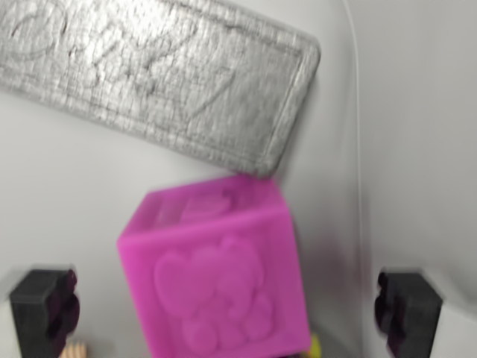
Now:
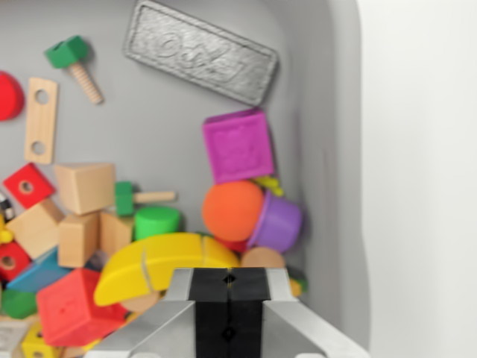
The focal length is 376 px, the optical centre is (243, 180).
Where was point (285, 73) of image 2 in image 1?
[329, 94]
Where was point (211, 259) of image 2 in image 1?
out of view
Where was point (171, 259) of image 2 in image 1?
out of view
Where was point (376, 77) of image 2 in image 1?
out of view
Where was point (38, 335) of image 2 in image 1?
out of view
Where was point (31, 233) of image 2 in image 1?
out of view
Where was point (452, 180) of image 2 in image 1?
out of view
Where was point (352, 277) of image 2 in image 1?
out of view
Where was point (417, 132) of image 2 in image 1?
out of view
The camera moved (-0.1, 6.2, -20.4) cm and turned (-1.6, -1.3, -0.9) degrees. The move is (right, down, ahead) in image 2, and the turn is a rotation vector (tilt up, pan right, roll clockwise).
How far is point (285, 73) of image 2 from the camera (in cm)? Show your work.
In image 1: (329, 94)
Lens distortion: small
Corrected for the turn = (329, 94) rotated by (1.6, 1.3, 0.9) degrees = (340, 84)
Shift in x = 340 - 285 = 55 px
Pixels from centre = 340 - 243 = 97 px
Depth = (focal length × move right - pixels from centre × move ahead) / shift = (376 × (-0.1) - 97 × (-20.4)) / 55 = (-37.6 - (-1978.8)) / 55 = 1941.2 / 55 = 35.3 cm
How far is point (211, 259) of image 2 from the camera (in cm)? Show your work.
In image 1: out of view, so can't triangulate
Estimated depth ≈ 34.5 cm
